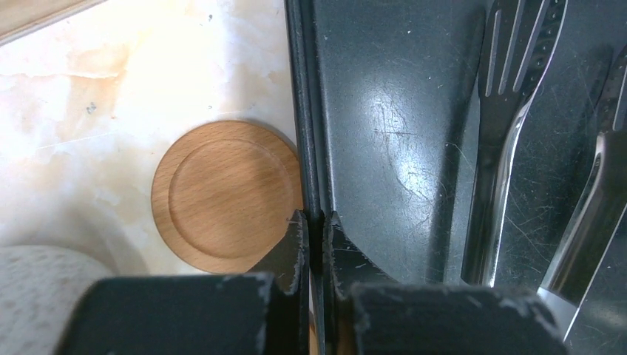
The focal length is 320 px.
Depth reading at pixel (543, 118)?
A: 203 mm B: 98 mm
Answer: A: 203 mm
Pixel (291, 273) nearer to the lens than pixel (223, 32)?
A: No B: Yes
Answer: B: Yes
Guess how far pixel (559, 83) is from the lens.
A: 378 mm B: 1295 mm C: 204 mm D: 699 mm
Answer: C: 204 mm
Tell me if pixel (201, 182) is nearer to the camera than 150 mm.
A: No B: Yes
Answer: A: No
Pixel (237, 50) is how far from the camera?
A: 62 mm B: 110 mm C: 344 mm D: 195 mm
Answer: D: 195 mm
I'd like the distance from the camera to pixel (114, 212).
A: 40 mm B: 111 mm C: 184 mm D: 67 mm
Answer: C: 184 mm
